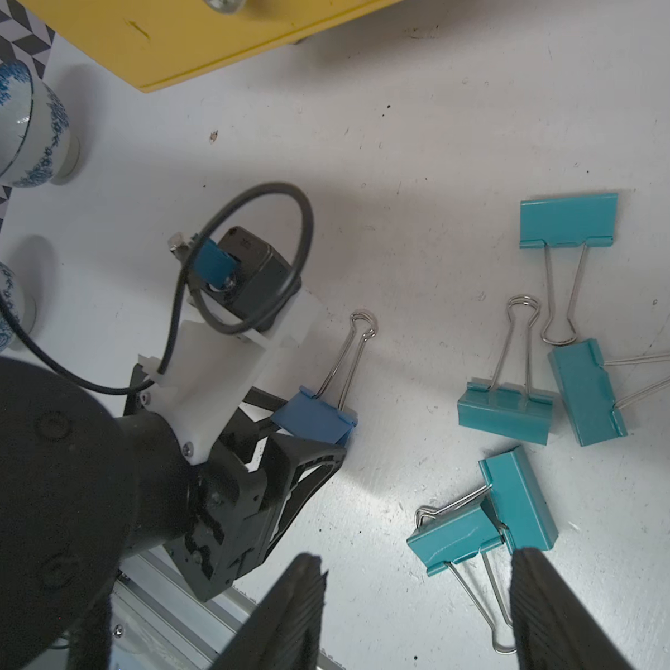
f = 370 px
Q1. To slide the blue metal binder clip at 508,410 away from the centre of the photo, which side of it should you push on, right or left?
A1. left

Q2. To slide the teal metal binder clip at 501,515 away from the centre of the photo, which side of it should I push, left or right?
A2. left

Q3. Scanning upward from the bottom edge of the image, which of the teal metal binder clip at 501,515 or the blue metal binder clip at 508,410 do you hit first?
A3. the teal metal binder clip

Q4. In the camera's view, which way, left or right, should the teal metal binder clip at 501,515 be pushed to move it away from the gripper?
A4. right

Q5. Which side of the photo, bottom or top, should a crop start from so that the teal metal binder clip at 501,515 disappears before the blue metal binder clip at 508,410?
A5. bottom

